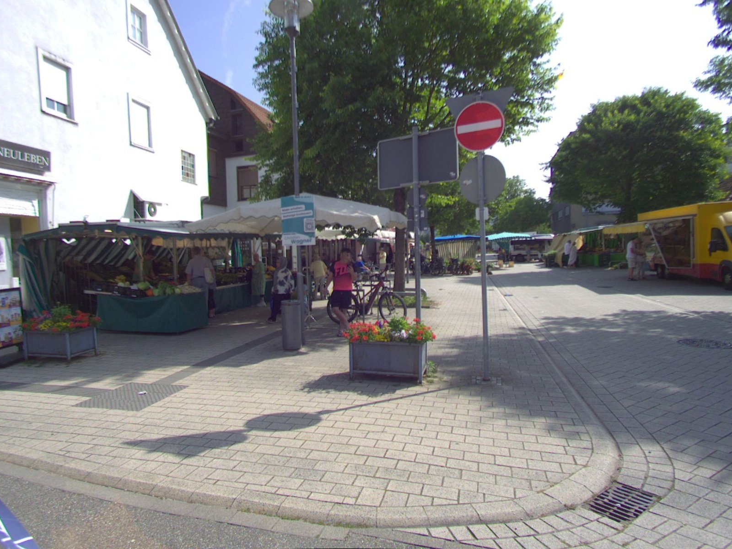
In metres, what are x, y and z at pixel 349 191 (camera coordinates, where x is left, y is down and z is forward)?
(0.50, -2.34, 13.16)

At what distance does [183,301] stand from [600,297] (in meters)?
12.0

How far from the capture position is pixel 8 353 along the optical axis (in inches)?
302

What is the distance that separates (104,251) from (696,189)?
26.8 metres

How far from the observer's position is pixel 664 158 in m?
24.5

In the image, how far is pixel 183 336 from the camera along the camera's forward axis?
353 inches

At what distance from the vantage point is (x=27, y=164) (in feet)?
35.2

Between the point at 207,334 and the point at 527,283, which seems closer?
the point at 207,334

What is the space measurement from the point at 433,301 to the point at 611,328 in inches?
242

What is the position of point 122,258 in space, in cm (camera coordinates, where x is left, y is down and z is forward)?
(718, -46, 1319)

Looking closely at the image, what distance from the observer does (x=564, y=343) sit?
7.90 metres

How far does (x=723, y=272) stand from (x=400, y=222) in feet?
38.7

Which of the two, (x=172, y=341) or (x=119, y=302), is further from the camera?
(x=119, y=302)

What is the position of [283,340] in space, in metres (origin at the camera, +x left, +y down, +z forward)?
(1.53, 1.18, 8.38)

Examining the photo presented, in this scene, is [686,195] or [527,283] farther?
[686,195]

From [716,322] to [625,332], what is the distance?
2137mm

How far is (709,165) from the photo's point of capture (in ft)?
76.1

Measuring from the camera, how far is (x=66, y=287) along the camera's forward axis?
1174 centimetres

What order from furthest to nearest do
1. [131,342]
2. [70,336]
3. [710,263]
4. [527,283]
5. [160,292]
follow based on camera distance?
1. [527,283]
2. [710,263]
3. [160,292]
4. [131,342]
5. [70,336]

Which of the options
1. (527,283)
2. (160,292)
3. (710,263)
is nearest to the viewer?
(160,292)

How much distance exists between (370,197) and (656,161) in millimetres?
18935

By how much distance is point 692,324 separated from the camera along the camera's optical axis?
360 inches

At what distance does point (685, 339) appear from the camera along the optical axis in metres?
7.87
